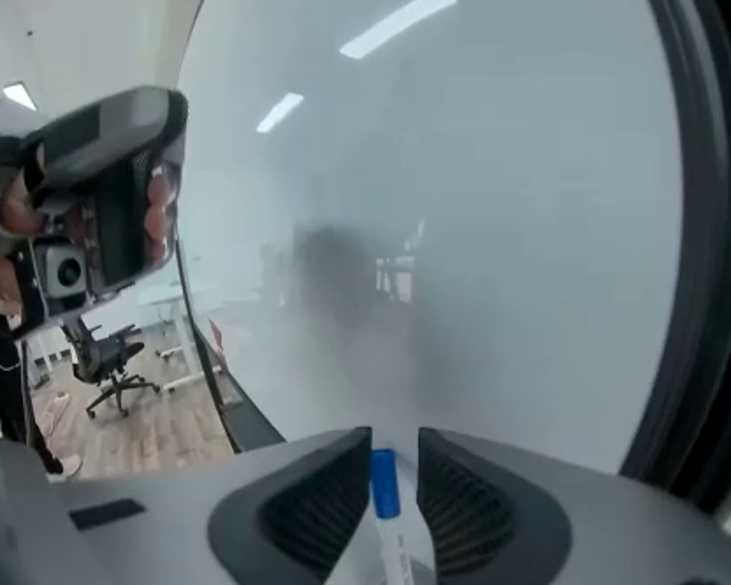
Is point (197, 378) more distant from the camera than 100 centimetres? yes
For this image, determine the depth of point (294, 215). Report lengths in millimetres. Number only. 202
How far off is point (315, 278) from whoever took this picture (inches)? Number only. 7.7
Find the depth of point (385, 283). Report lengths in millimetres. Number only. 141
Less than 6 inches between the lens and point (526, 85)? yes
